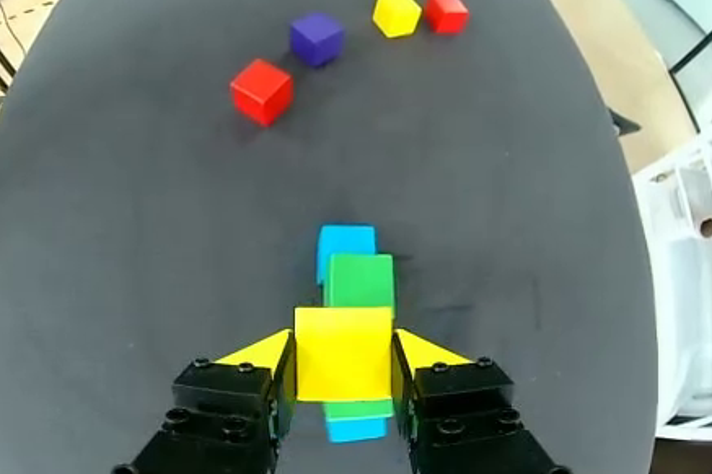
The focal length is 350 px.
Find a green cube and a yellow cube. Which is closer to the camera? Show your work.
Green cube: pixel (357, 282), depth ≈ 15.2 cm
Yellow cube: pixel (398, 13), depth ≈ 26.3 cm
Comparison: 15.2 < 26.3
Answer: green cube
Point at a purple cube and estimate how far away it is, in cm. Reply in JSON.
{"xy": [318, 35], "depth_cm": 23.5}
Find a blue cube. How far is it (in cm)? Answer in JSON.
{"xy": [342, 432], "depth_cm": 15.2}
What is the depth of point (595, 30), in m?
1.82
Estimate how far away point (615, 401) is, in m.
0.21
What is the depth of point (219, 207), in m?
0.21
